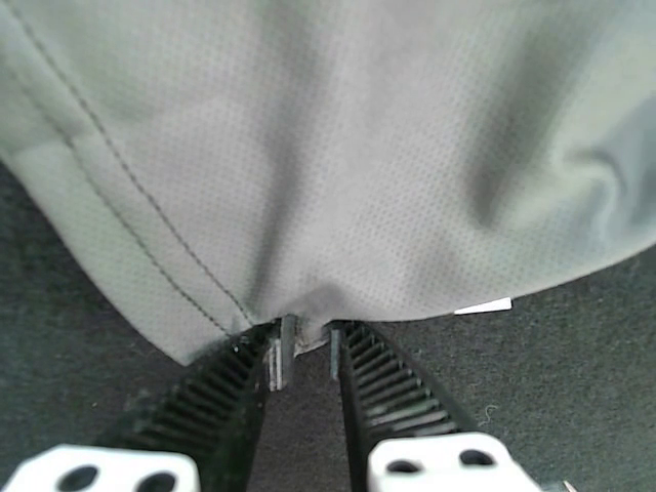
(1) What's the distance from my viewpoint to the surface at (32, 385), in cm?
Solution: 13.6 cm
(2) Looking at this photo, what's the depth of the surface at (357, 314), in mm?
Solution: 156 mm
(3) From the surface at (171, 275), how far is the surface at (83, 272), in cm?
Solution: 2.8 cm
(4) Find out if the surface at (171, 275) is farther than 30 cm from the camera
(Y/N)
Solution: N
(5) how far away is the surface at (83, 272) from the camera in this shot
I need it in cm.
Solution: 12.0 cm
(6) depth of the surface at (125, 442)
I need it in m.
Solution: 0.098 m
